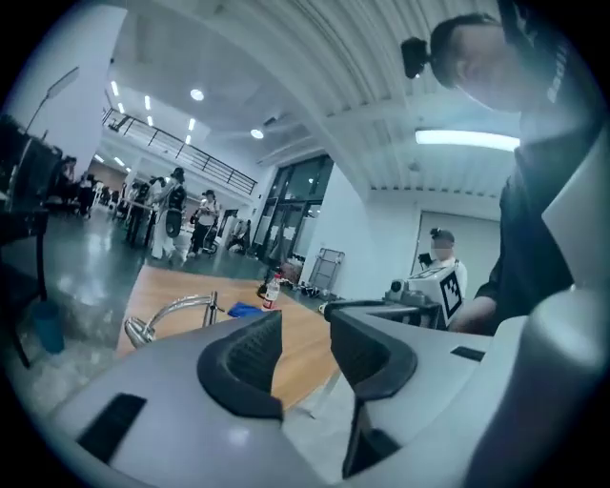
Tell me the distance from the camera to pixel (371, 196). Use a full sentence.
From the lens, pixel (371, 196) is about 302 centimeters away.

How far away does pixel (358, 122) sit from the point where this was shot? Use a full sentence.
In this image, the depth of pixel (358, 122) is roughly 146 centimeters.

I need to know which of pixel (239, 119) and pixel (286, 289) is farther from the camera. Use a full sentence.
Measured from the camera, the farther of pixel (239, 119) and pixel (286, 289) is pixel (239, 119).

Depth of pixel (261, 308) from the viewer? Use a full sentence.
The scene depth at pixel (261, 308) is 75 centimeters.

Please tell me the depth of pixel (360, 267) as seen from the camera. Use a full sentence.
Pixel (360, 267) appears at a camera distance of 283 centimeters.

